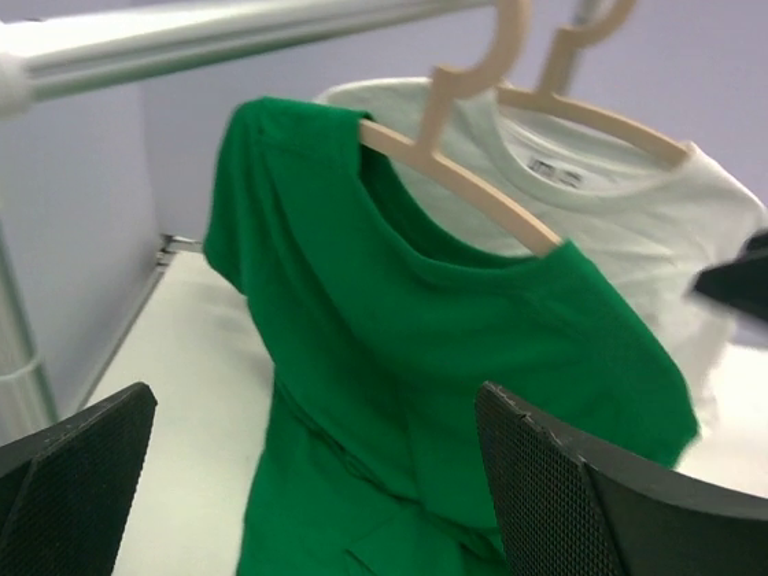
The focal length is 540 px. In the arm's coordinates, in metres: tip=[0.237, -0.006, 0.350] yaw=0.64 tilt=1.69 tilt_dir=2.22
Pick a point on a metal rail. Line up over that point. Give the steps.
Metal rail: at (235, 33)
Going straight down, the gripper lands: below the image
Error right in the image: about -0.033 m
Error up in the image: about 0.113 m
Image right, in the arm's axes = (cos(yaw), sin(yaw)) = (cos(0.64), sin(0.64)) = (0.802, 0.597)
Image up, in the arm's axes = (-sin(yaw), cos(yaw)) = (-0.597, 0.802)
Move = error right * image right + error up * image up = -0.033 * (0.802, 0.597) + 0.113 * (-0.597, 0.802) = (-0.094, 0.071) m
Goal = tip + move = (0.237, -0.006) + (-0.094, 0.071) = (0.143, 0.065) m
Distance to move = sqrt((-0.094)^2 + 0.071^2) = 0.118 m
Lined up already (within 0.02 m)? 0.118 >= 0.02, so no
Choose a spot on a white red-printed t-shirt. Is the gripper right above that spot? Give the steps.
White red-printed t-shirt: at (631, 192)
Going straight down, the gripper lands: below the image
Error right in the image: about 0.275 m
Error up in the image: about 0.328 m
Image right, in the arm's axes = (cos(yaw), sin(yaw)) = (cos(0.64), sin(0.64)) = (0.802, 0.597)
Image up, in the arm's axes = (-sin(yaw), cos(yaw)) = (-0.597, 0.802)
Move = error right * image right + error up * image up = 0.275 * (0.802, 0.597) + 0.328 * (-0.597, 0.802) = (0.025, 0.427) m
Goal = tip + move = (0.237, -0.006) + (0.025, 0.427) = (0.262, 0.421) m
Distance to move = sqrt(0.025^2 + 0.427^2) = 0.428 m
Lined up (within 0.02 m)? 0.428 >= 0.02, so no
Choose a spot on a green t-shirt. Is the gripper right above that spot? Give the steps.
Green t-shirt: at (439, 344)
Going straight down, the gripper lands: below the image
Error right in the image: about 0.100 m
Error up in the image: about 0.198 m
Image right, in the arm's axes = (cos(yaw), sin(yaw)) = (cos(0.64), sin(0.64)) = (0.802, 0.597)
Image up, in the arm's axes = (-sin(yaw), cos(yaw)) = (-0.597, 0.802)
Move = error right * image right + error up * image up = 0.100 * (0.802, 0.597) + 0.198 * (-0.597, 0.802) = (-0.038, 0.218) m
Goal = tip + move = (0.237, -0.006) + (-0.038, 0.218) = (0.199, 0.212) m
Distance to move = sqrt((-0.038)^2 + 0.218^2) = 0.221 m
Lined up (within 0.02 m)? 0.221 >= 0.02, so no
